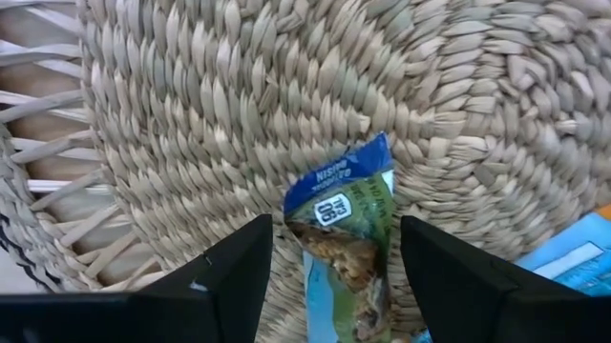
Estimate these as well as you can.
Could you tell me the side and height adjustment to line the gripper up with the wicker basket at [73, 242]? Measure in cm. left: 10.8 cm, down: 1.5 cm
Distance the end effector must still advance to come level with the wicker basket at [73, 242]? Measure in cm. 1.3 cm
